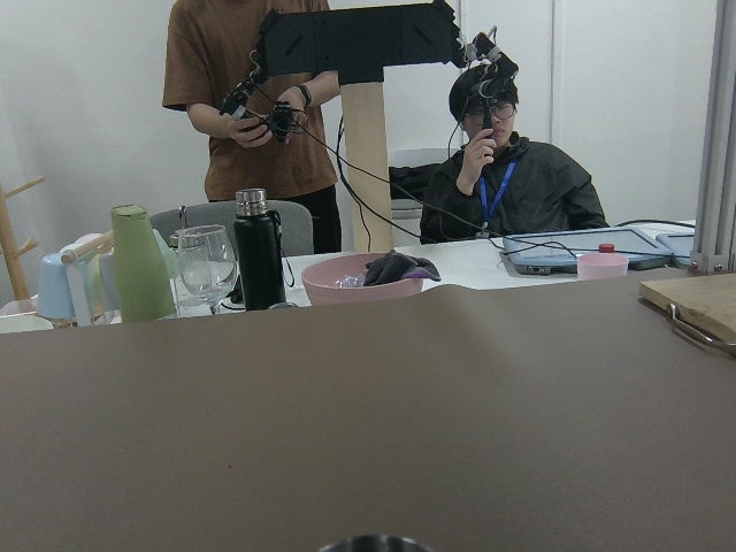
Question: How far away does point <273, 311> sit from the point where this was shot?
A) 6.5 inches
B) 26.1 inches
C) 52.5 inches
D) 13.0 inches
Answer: B)

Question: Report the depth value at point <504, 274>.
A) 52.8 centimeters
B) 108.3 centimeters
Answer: B)

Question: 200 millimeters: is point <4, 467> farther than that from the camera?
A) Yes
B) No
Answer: A)

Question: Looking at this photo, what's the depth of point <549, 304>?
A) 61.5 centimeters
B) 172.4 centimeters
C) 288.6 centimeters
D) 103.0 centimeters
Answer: A)

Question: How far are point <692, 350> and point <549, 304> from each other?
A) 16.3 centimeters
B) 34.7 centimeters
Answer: A)

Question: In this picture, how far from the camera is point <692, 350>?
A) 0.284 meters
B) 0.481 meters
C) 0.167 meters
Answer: B)

